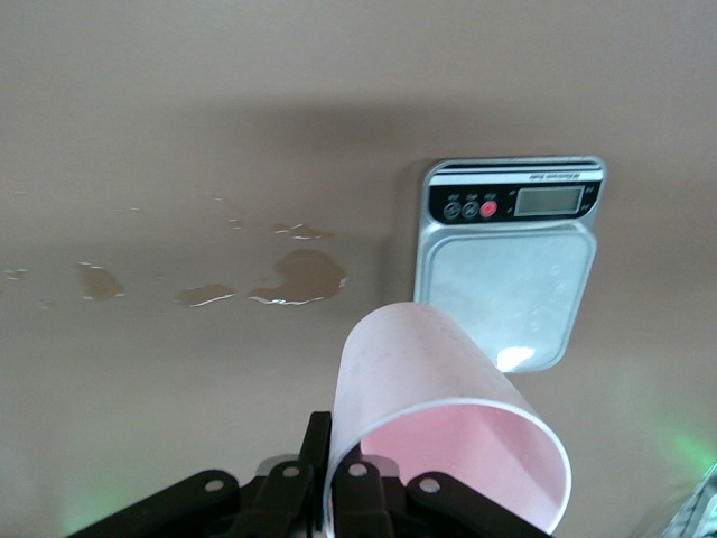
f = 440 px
Which is farther from the spot the photo was taken from, point x=412, y=132 or point x=401, y=253?
Answer:
point x=401, y=253
what is distance of point x=393, y=378 to the camera
Report lengths in centimetres.
Answer:
13.4
If I drew a straight line from point x=401, y=253 to point x=409, y=418, how long would it be, in centimetres?
Answer:
19.4
quick check: point x=642, y=98 or point x=696, y=503 closer to cam?
Answer:
point x=642, y=98
Who's closer to the camera, point x=409, y=418 or point x=514, y=390?
Answer:
point x=514, y=390
